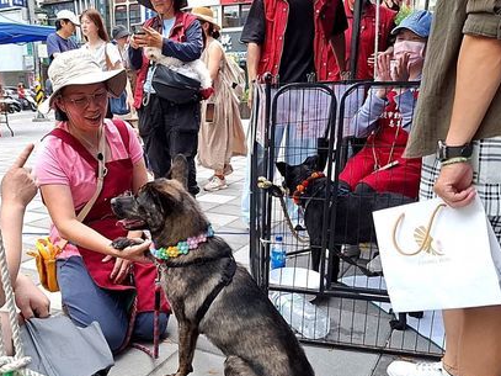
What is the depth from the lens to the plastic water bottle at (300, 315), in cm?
312.3
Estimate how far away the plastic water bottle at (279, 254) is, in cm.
359.0
